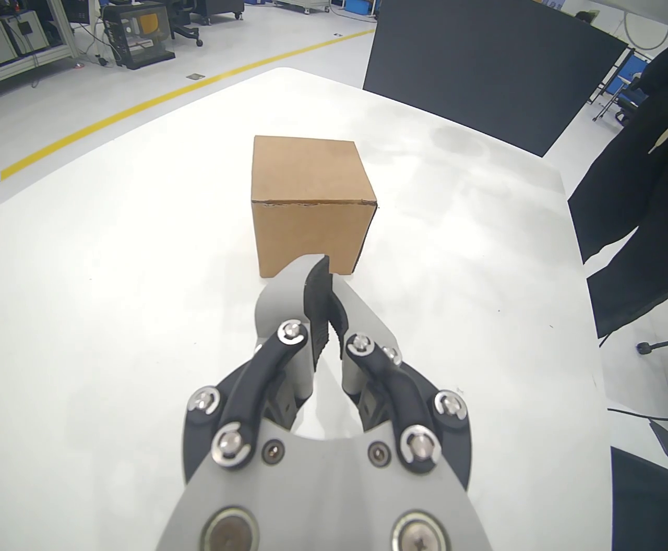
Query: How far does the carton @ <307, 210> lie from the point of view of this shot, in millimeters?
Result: Maybe 161 millimeters.
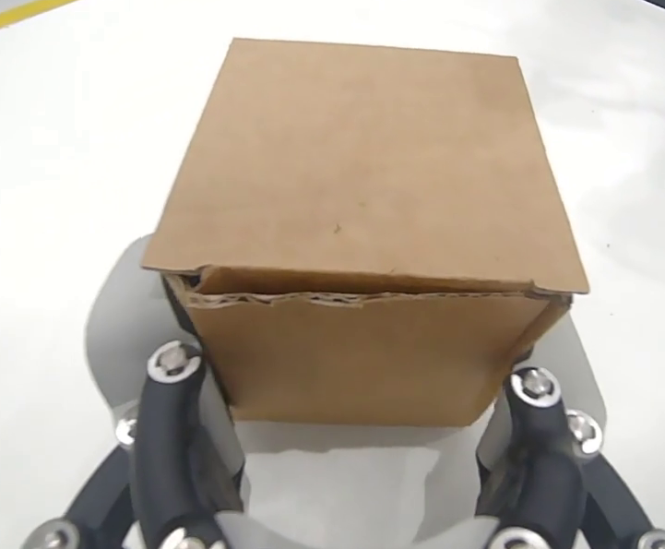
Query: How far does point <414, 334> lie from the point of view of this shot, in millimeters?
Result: Maybe 97 millimeters.
